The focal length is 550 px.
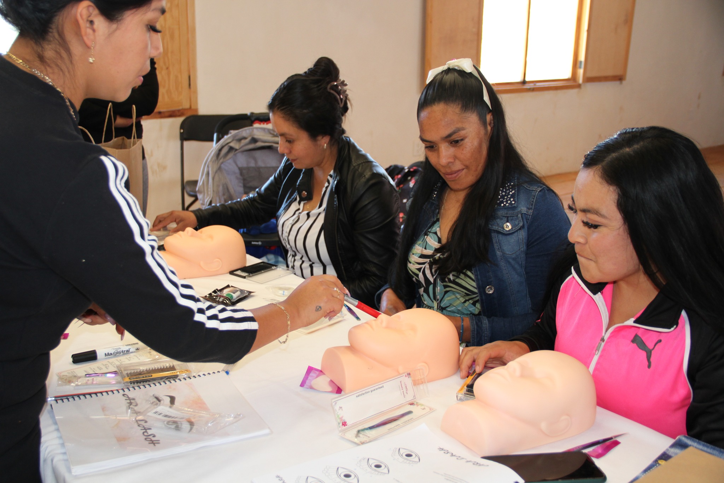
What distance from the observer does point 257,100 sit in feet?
15.4

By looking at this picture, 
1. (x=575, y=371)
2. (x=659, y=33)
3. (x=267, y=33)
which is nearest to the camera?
(x=575, y=371)

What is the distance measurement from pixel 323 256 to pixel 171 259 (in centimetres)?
66

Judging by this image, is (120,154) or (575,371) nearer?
(575,371)

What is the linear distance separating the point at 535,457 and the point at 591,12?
24.3 ft

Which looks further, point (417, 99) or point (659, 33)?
point (659, 33)

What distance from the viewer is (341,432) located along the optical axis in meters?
1.10

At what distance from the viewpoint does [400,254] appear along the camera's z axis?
2105 millimetres

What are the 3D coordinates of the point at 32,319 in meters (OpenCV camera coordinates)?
(-0.53, 0.13, 0.89)

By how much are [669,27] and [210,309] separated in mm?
9349

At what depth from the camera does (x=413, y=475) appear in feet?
3.13

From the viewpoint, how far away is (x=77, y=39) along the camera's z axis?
93cm

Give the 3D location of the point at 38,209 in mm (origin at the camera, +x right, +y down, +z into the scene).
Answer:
(-476, -47, 811)

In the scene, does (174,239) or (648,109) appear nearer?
(174,239)

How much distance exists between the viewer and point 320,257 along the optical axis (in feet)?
8.01

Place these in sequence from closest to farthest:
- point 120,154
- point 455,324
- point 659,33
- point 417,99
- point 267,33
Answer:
point 455,324 → point 120,154 → point 267,33 → point 417,99 → point 659,33

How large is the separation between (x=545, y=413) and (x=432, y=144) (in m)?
1.08

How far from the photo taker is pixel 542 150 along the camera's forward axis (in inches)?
291

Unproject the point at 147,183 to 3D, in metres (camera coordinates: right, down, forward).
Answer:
(-1.26, -0.34, 3.23)

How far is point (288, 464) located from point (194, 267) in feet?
3.90

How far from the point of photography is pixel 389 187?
241 cm

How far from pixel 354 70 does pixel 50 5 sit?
15.2 ft

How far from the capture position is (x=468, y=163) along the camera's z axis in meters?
1.88
